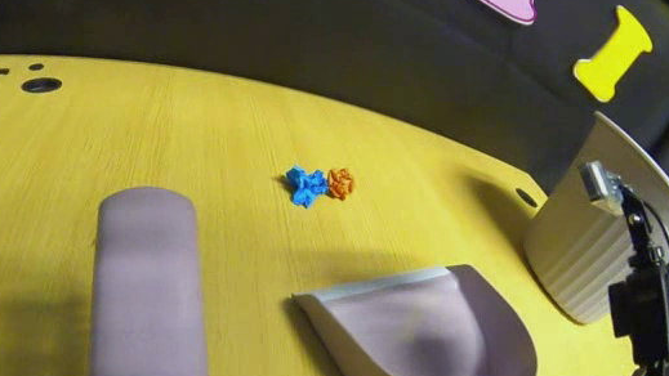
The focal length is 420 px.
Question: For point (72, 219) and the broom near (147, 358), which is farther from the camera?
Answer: point (72, 219)

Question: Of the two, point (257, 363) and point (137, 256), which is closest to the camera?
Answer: point (137, 256)

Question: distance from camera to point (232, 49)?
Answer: about 58.3cm

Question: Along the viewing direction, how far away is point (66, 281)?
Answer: about 22.6cm

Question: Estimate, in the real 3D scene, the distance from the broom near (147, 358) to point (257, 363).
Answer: about 16.9cm

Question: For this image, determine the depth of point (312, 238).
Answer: about 37.8cm

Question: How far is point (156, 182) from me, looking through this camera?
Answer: about 35.2cm

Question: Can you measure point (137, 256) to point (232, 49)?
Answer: about 53.8cm

